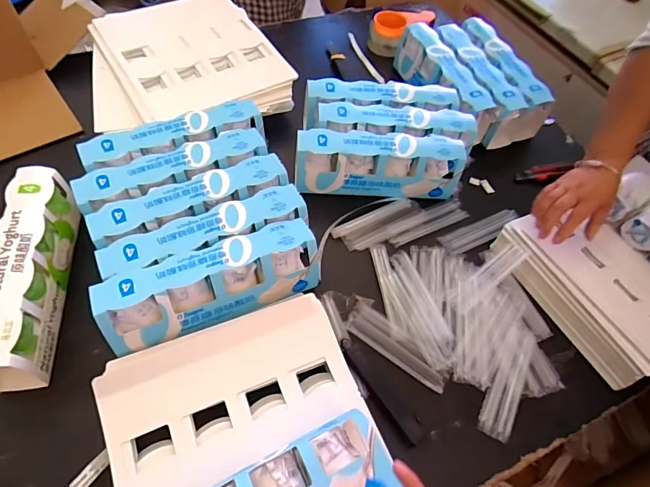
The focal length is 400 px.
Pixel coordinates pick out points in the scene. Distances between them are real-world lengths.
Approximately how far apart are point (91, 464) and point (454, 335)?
466mm

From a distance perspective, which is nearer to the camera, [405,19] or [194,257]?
[194,257]

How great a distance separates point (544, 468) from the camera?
60.4 centimetres

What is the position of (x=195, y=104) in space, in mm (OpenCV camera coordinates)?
(-222, -238, 692)

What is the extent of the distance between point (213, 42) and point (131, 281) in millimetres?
506

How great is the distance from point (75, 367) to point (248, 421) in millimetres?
234

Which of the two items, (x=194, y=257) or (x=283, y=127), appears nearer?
(x=194, y=257)

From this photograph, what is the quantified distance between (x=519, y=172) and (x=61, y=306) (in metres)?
0.774

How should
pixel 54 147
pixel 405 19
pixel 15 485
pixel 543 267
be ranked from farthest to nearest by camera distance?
pixel 405 19, pixel 54 147, pixel 543 267, pixel 15 485

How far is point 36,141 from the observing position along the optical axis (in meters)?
0.748

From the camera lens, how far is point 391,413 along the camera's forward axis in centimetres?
51.0

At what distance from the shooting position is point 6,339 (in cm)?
43.2

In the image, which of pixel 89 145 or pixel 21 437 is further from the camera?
pixel 89 145

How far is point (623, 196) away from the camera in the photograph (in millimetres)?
659

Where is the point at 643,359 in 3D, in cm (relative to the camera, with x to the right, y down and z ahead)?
(42.0, 15.4, 53.4)

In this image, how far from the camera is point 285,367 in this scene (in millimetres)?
494

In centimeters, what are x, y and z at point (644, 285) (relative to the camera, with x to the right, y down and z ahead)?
(48.6, 6.4, 61.5)

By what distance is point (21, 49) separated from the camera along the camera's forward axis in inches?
28.32

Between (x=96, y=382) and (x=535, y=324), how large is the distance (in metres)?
0.578

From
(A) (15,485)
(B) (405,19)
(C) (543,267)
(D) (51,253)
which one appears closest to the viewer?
(A) (15,485)

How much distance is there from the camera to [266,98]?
28.23 inches

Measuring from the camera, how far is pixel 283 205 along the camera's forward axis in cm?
56.0

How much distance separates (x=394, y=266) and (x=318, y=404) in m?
0.238
